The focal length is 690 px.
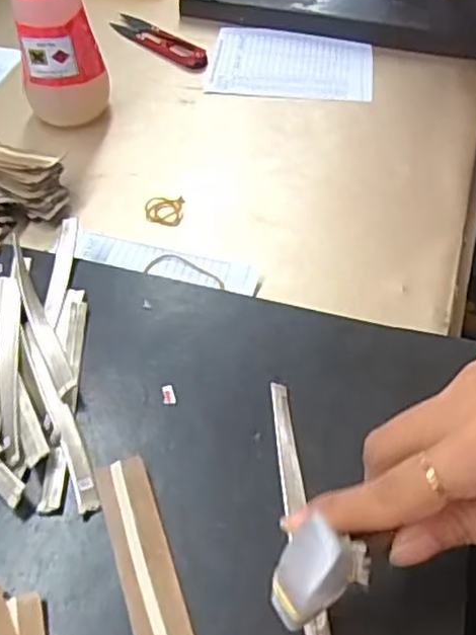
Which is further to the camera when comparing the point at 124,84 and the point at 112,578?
the point at 124,84

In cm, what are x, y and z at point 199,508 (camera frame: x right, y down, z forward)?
(-1.9, 9.1, 34.3)

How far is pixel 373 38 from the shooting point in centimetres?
60.0

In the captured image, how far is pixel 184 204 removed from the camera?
0.492 meters

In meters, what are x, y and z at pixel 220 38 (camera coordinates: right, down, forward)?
(-0.016, -0.259, 0.616)

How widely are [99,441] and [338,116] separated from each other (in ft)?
1.099

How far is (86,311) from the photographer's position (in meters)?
0.407

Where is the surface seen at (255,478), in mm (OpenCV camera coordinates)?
(9, 79, 353)

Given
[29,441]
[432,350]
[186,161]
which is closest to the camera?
[29,441]

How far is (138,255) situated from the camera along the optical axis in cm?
46.8

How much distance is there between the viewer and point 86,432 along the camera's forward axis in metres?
0.370

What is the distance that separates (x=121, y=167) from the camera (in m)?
0.520

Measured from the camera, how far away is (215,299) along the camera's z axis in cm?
41.5

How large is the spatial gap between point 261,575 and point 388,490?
0.099 metres

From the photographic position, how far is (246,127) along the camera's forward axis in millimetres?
544

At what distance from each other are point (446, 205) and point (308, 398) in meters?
0.200

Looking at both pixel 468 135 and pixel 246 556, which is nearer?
pixel 246 556

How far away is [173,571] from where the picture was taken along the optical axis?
0.327m

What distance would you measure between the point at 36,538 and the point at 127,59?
0.431 meters

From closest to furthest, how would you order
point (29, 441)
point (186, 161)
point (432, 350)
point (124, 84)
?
point (29, 441), point (432, 350), point (186, 161), point (124, 84)

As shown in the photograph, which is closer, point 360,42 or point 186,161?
point 186,161

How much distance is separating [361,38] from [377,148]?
5.75 inches

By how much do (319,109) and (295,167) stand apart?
0.071 metres
